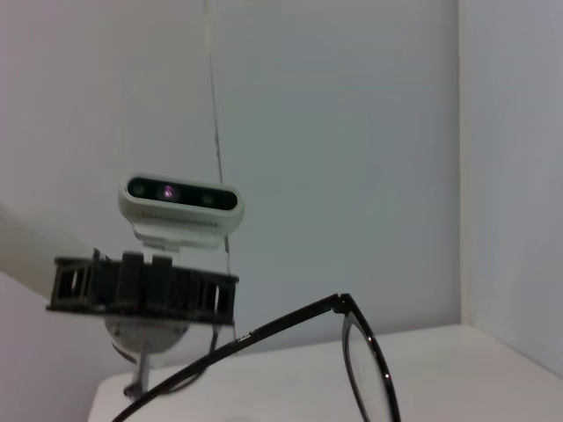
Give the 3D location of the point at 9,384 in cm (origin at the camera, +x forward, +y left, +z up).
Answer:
(71.2, 36.9, -22.9)

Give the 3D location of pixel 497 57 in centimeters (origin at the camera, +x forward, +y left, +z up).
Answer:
(70.3, -27.4, 20.3)

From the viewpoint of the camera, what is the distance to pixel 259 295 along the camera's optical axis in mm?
774

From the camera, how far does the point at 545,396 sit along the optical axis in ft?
2.029

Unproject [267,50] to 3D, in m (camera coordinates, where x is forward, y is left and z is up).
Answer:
(0.720, 0.026, 0.218)

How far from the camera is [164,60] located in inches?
27.32

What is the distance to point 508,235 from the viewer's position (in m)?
0.717

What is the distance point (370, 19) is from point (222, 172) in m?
0.298

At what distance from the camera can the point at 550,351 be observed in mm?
665

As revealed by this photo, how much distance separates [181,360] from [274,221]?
0.238 meters

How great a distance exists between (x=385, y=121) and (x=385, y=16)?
0.145 m

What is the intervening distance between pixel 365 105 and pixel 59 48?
0.409 meters

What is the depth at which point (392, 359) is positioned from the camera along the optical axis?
721mm

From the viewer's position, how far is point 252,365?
732mm

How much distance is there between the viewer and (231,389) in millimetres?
670

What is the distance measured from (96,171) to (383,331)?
483mm

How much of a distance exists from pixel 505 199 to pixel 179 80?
458 millimetres

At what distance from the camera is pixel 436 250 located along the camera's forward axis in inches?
32.75
